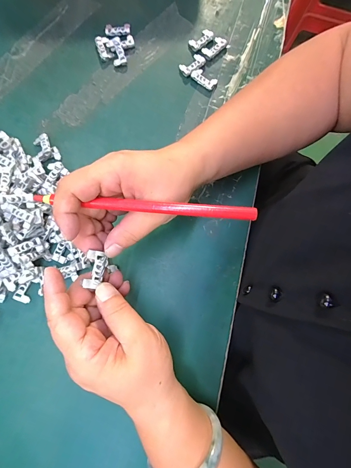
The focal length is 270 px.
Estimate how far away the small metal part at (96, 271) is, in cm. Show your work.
Edges: (98, 251), (92, 290)
Physical size ≈ 3.2 cm
Apparent size = √((98 - 92)² + (290 - 251)²) = 39 px
Distance = focal length · physical size / apparent size = 270 · 3.2 / 39 = 22.2 cm
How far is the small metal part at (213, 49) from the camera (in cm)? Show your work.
Edges: (204, 57), (225, 39)
Physical size ≈ 3.3 cm
Apparent size = √((225 - 204)² + (57 - 39)²) = 28 px
Distance = focal length · physical size / apparent size = 270 · 3.3 / 28 = 31.8 cm
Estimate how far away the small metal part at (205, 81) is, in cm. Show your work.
Edges: (192, 71), (215, 87)
Physical size ≈ 3.3 cm
Apparent size = √((215 - 192)² + (87 - 71)²) = 28 px
Distance = focal length · physical size / apparent size = 270 · 3.3 / 28 = 31.8 cm
